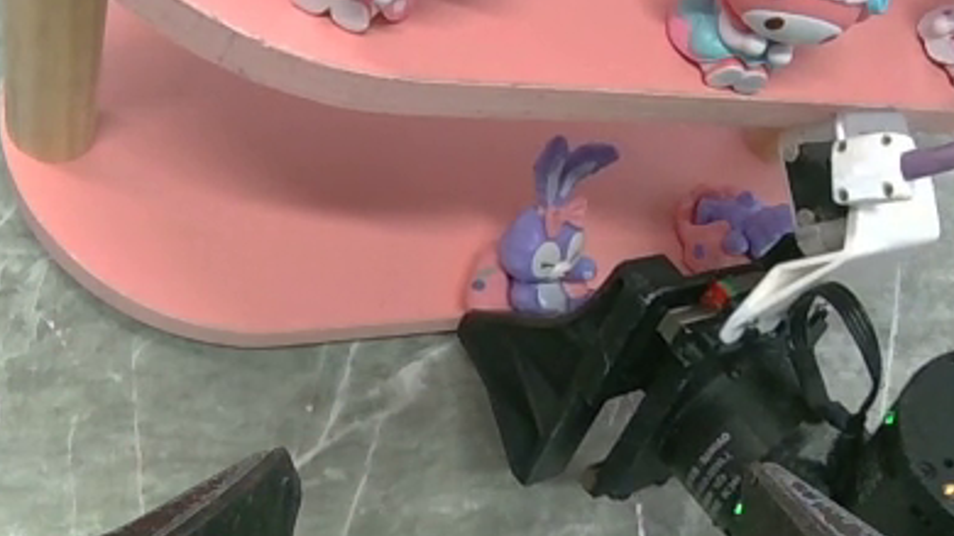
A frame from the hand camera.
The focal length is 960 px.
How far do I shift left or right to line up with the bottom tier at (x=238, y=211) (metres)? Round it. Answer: 0.12 metres to the left, more or less.
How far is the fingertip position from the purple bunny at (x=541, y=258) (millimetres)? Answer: I'd put it at 241 millimetres.
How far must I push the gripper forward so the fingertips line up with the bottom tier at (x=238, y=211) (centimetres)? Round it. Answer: About 21 centimetres along the axis.
